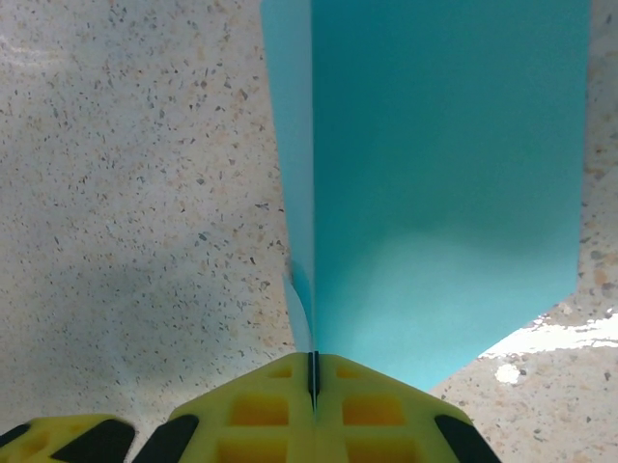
pixel [42, 386] camera distance:
0.335 meters
true distance pixel [400, 313] to the paper at [444, 193]:
0.044 meters
estimated depth of pixel [171, 353]:
0.218 meters
nearest pick (the paper at [444, 193], pixel [57, 236]):
The paper at [444, 193]
